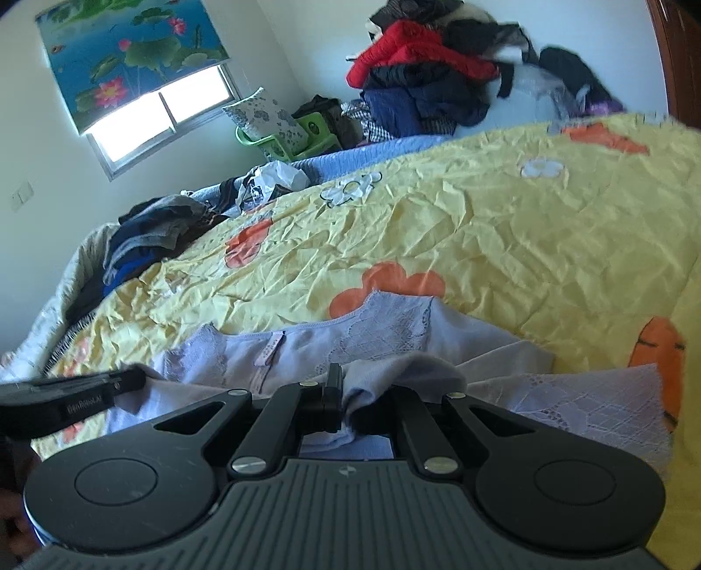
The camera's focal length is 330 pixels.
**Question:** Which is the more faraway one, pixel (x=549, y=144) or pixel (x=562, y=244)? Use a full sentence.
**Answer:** Of the two, pixel (x=549, y=144) and pixel (x=562, y=244), the farther is pixel (x=549, y=144).

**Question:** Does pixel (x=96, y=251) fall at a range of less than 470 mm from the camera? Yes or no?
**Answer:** No

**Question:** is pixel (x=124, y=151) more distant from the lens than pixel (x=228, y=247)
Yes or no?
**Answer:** Yes

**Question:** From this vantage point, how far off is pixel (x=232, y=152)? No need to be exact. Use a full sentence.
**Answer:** The camera depth at pixel (x=232, y=152) is 2080 mm.

